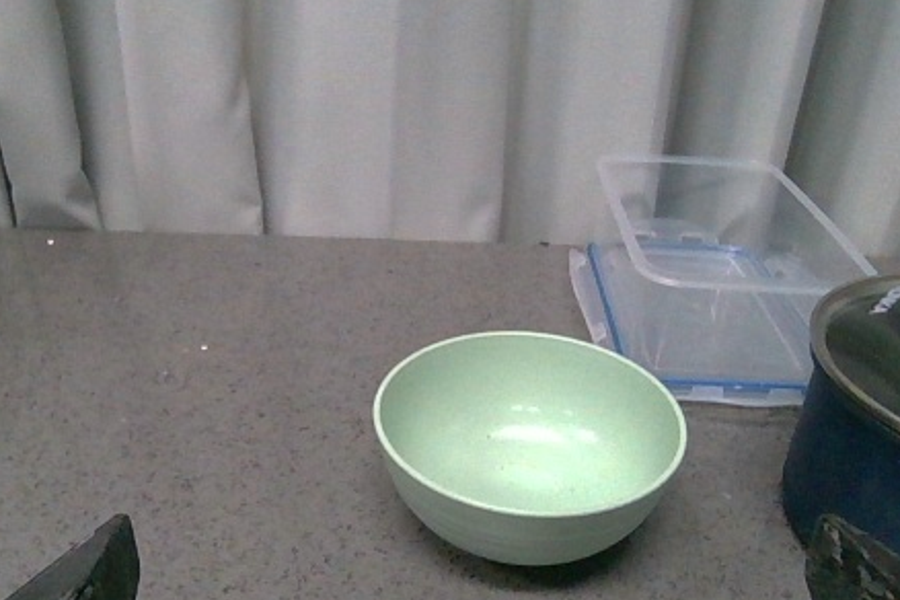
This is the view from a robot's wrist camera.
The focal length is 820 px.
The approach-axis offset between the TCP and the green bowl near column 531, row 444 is 26.2 cm.
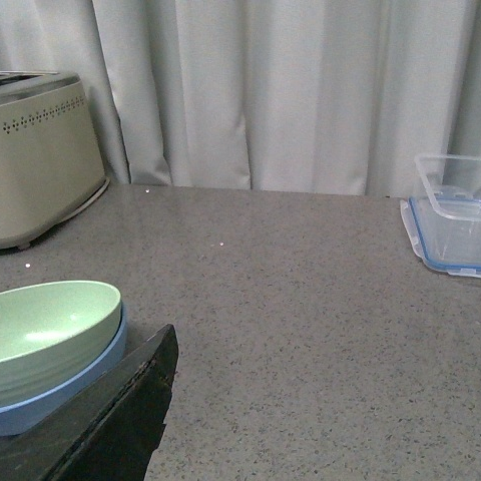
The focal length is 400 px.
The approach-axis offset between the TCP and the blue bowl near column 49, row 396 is 9.5 cm.
